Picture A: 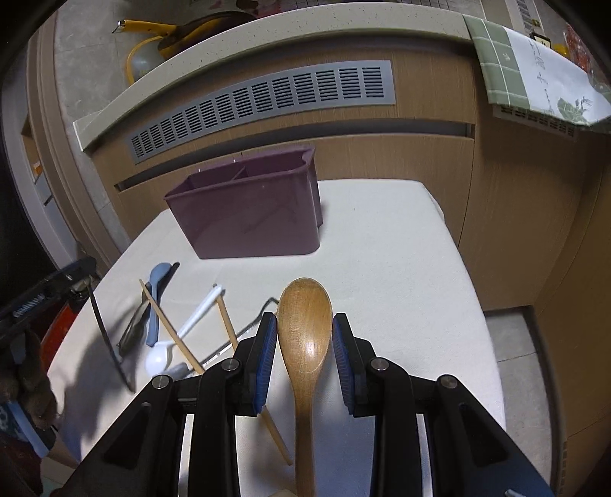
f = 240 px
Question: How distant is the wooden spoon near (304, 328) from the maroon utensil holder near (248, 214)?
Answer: In the real scene, the maroon utensil holder near (248, 214) and the wooden spoon near (304, 328) are separated by 6.7 inches, point to point.

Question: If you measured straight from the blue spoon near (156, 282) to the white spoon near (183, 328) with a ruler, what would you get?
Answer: The straight-line distance between the blue spoon near (156, 282) and the white spoon near (183, 328) is 3.9 inches.

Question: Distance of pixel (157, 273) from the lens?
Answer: Measured from the camera, pixel (157, 273) is 11.3 inches away.

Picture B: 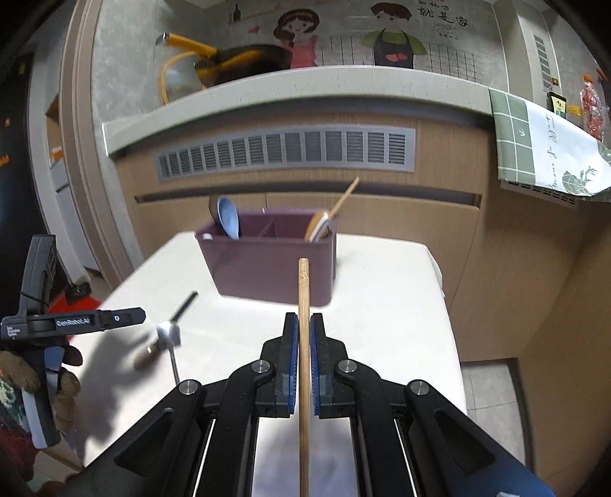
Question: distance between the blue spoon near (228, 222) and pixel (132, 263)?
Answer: The blue spoon near (228, 222) and pixel (132, 263) are 21.8 inches apart.

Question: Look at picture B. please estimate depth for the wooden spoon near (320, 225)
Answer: Measured from the camera, the wooden spoon near (320, 225) is 11.6 inches away.

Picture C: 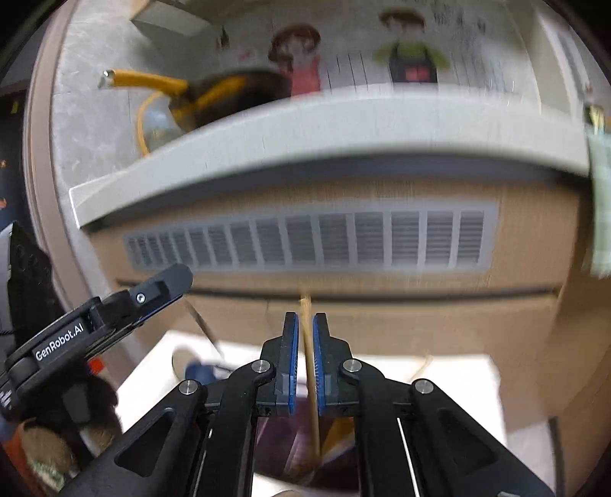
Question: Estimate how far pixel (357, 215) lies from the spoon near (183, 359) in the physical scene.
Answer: The real-world distance between the spoon near (183, 359) and pixel (357, 215) is approximately 8.8 inches.

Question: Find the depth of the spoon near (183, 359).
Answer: Measured from the camera, the spoon near (183, 359) is 7.4 inches away.

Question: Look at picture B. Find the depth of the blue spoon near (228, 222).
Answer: The estimated depth of the blue spoon near (228, 222) from the camera is 13.2 inches.

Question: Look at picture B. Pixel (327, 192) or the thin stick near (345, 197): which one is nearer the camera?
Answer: From the camera's viewpoint, the closer of pixel (327, 192) and the thin stick near (345, 197) is the thin stick near (345, 197).

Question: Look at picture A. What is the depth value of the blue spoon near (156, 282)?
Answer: The camera sees the blue spoon near (156, 282) at a depth of 10.8 inches.

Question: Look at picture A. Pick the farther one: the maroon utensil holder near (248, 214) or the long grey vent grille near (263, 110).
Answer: For the maroon utensil holder near (248, 214) versus the long grey vent grille near (263, 110), the deeper object is the long grey vent grille.

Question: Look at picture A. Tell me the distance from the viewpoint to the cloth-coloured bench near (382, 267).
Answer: The cloth-coloured bench near (382, 267) has a depth from the camera of 9.4 inches.

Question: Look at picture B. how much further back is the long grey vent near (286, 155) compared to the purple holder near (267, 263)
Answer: The offset in depth of the long grey vent near (286, 155) relative to the purple holder near (267, 263) is 4.9 inches.

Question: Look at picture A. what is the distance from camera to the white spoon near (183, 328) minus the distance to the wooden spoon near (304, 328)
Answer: Compared with the wooden spoon near (304, 328), the white spoon near (183, 328) is farther from the lens by 4.1 inches.

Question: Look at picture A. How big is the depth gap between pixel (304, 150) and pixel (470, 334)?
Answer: Pixel (304, 150) is farther from the camera than pixel (470, 334) by 4.1 inches.

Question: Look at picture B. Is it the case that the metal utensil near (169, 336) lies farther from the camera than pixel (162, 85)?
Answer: nope

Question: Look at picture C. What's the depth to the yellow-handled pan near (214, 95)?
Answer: The depth at the yellow-handled pan near (214, 95) is 14.1 inches.

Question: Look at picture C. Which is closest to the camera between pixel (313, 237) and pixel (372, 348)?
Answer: Pixel (313, 237) and pixel (372, 348) differ in depth, and the closer of them is pixel (313, 237).

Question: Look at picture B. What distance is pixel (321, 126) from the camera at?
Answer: Measured from the camera, pixel (321, 126) is 14.6 inches away.

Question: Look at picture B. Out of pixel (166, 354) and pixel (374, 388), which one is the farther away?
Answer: Between pixel (166, 354) and pixel (374, 388), the greater distance from the camera belongs to pixel (166, 354).

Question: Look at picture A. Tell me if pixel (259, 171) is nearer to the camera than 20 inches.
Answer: yep

